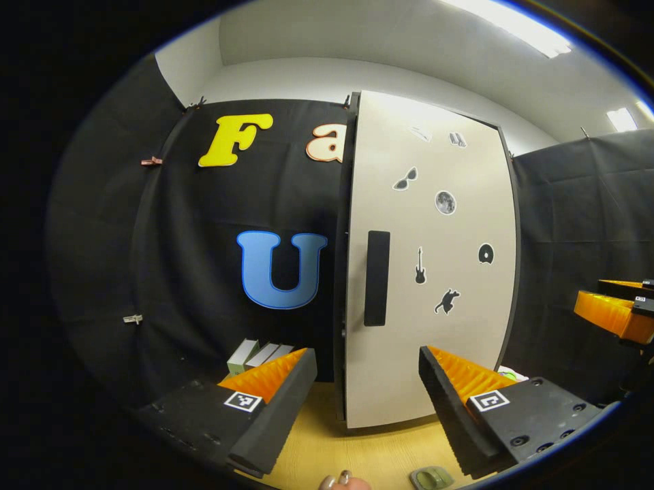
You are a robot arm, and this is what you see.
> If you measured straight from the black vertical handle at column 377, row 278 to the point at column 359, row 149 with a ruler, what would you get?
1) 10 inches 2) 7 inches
1
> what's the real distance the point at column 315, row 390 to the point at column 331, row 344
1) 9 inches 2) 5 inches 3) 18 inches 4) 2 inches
1
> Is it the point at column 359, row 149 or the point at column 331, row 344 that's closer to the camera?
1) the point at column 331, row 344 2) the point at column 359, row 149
2
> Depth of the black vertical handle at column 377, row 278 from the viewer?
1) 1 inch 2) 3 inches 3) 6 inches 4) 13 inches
4
